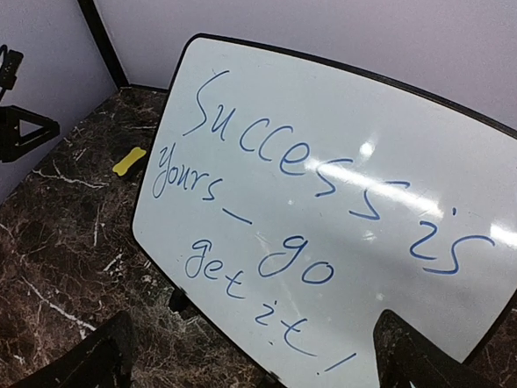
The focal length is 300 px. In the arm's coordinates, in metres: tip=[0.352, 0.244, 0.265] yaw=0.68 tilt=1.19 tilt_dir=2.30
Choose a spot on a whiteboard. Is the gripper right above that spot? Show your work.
Whiteboard: at (319, 195)
Spot straight below the gripper: (284, 376)
Error right in the picture: about 0.041 m
Error up in the picture: about 0.127 m
Picture right, in the arm's axes = (cos(yaw), sin(yaw)) = (cos(0.68), sin(0.68)) = (0.778, 0.629)
Picture up, in the arm's axes = (-sin(yaw), cos(yaw)) = (-0.629, 0.778)
Move = error right * picture right + error up * picture up = 0.041 * (0.778, 0.629) + 0.127 * (-0.629, 0.778) = (-0.048, 0.125) m
Target = tip + move = (0.352, 0.244) + (-0.048, 0.125) = (0.304, 0.369) m
Length of the move = sqrt((-0.048)^2 + 0.125^2) = 0.134 m
Lined up (within 0.02 m)? 0.134 >= 0.02, so no
